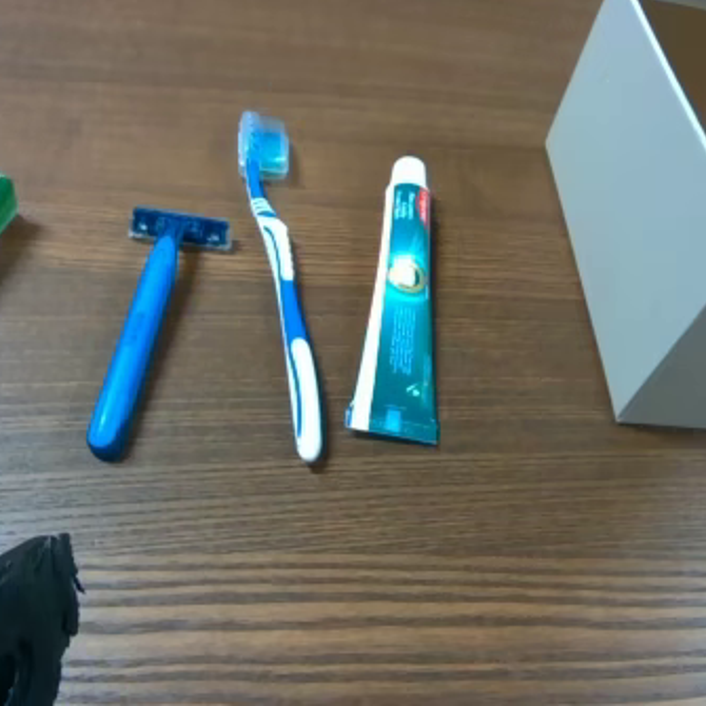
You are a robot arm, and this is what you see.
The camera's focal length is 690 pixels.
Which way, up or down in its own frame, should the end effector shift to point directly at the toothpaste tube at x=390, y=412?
It's down.

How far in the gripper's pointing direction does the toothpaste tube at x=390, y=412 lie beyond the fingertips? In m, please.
0.143 m or so.

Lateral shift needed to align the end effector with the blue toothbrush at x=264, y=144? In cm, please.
It comes to 7.0 cm to the left.

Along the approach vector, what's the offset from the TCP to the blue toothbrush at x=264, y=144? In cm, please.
About 26.7 cm along the axis.

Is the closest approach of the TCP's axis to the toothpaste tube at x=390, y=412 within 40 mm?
No

